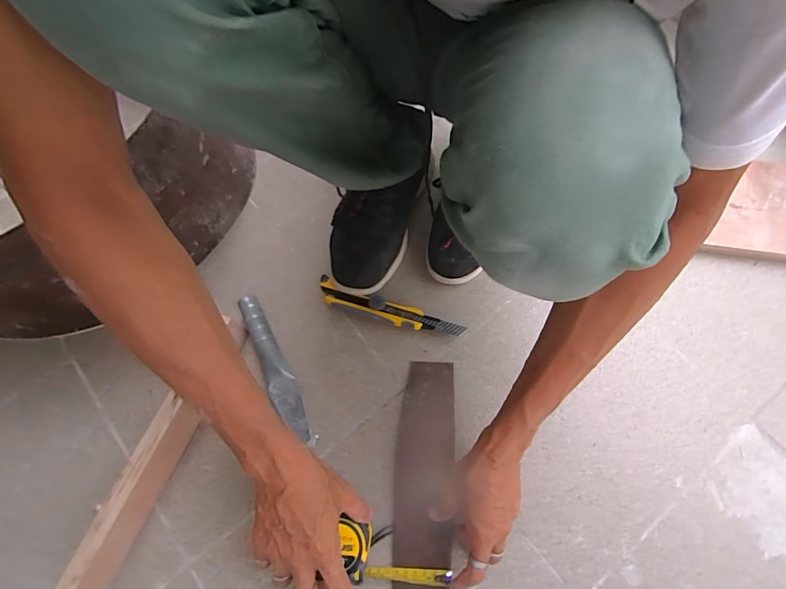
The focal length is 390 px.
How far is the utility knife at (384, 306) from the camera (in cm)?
51.3
